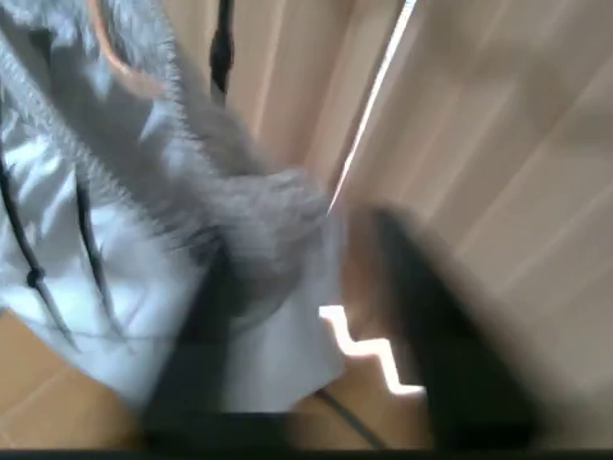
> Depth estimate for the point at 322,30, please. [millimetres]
Somewhere near 656 millimetres.
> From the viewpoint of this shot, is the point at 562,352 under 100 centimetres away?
yes
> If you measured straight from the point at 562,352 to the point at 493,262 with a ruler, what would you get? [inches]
About 8.6 inches.
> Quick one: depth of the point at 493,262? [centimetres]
75.6 centimetres, roughly.
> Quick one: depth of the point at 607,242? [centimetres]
Looks like 63.1 centimetres.
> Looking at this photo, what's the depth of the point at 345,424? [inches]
I'd estimate 41.0 inches.
